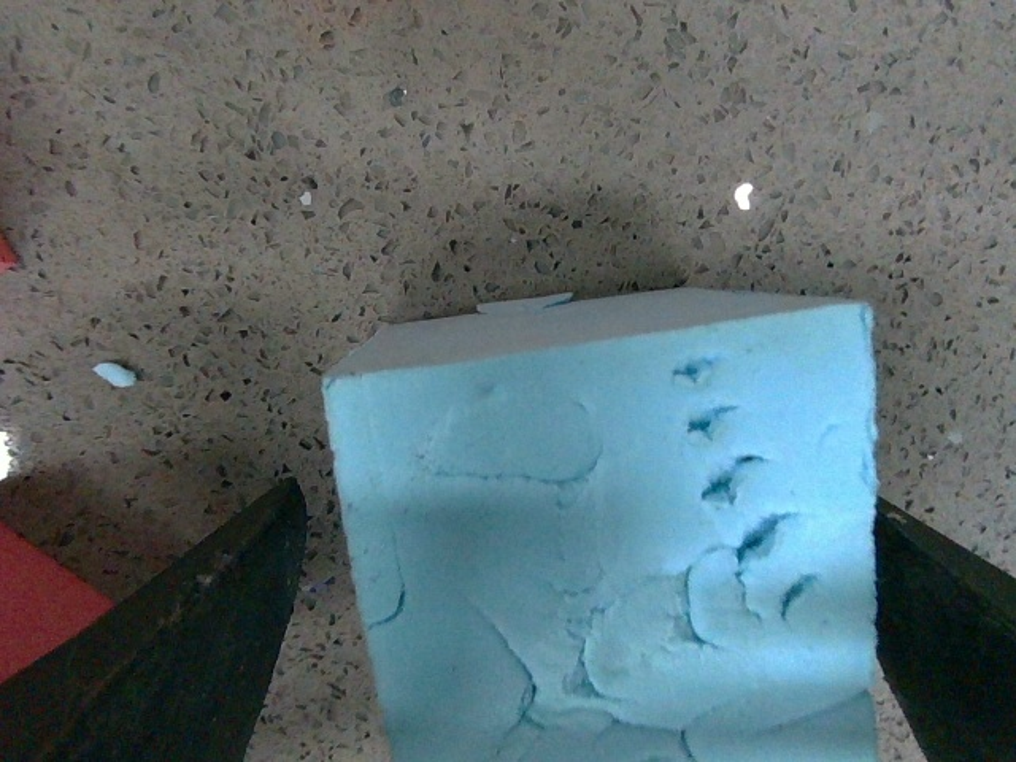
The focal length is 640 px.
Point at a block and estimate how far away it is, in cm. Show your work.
Pixel: (608, 499)
Edges: (343, 525), (872, 525)
Span in the image = 872 − 343 = 529 px
True span ≈ 6.0 cm
Depth = focal length × true span / span in the image = 640 × 6.0 / 529 = 7.3 cm
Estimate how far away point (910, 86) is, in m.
0.125
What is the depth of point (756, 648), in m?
0.074
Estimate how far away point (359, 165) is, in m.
0.118
